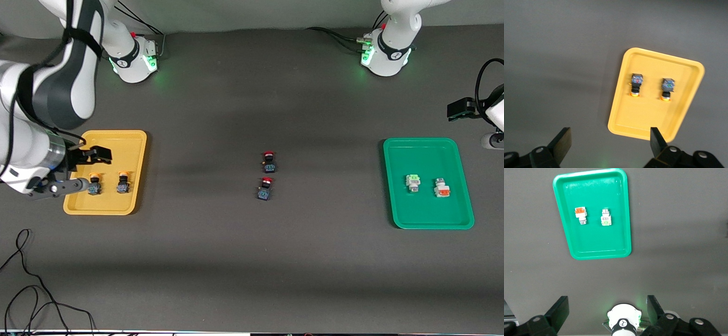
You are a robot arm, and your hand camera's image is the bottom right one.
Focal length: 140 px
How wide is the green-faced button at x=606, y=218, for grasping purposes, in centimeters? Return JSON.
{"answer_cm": 3.7}
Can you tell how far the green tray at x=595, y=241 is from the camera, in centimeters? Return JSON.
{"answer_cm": 58.8}
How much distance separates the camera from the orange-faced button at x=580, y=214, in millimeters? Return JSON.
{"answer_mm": 516}
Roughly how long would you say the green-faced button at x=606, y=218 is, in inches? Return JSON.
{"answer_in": 2.5}
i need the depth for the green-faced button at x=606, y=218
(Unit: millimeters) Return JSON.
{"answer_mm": 517}
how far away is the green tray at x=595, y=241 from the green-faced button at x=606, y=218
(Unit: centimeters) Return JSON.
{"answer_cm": 11.9}
